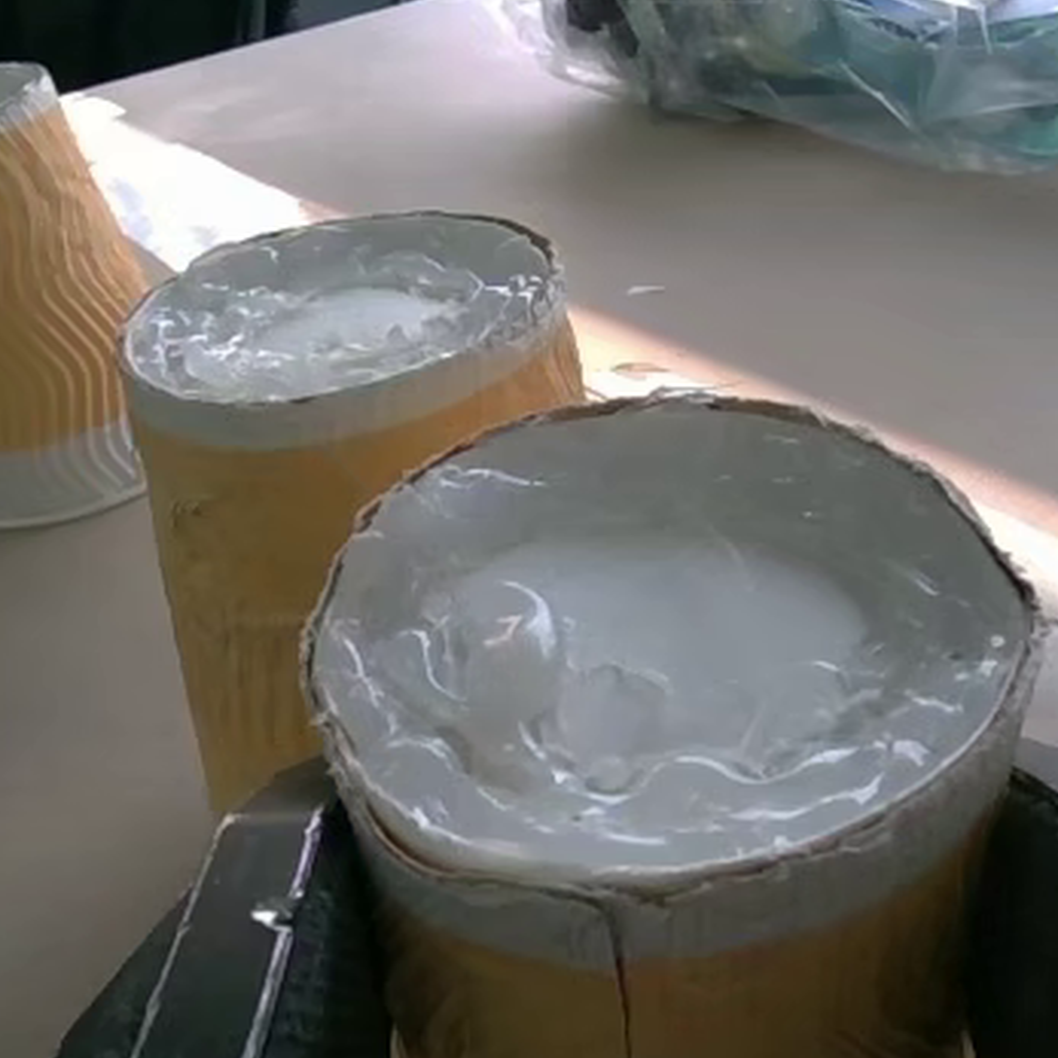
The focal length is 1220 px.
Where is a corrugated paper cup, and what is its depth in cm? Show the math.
Pixel: (672, 672)
Edge pixels: (379, 885), (965, 885)
Size in pixels = 965 - 379 = 586 px
Real size ≈ 3.9 cm
Distance from the camera = focal length * real size / size in pixels = 1220 * 3.9 / 586 = 8.1 cm
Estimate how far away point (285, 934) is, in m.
0.073
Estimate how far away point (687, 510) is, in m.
0.098
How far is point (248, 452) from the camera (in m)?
0.129
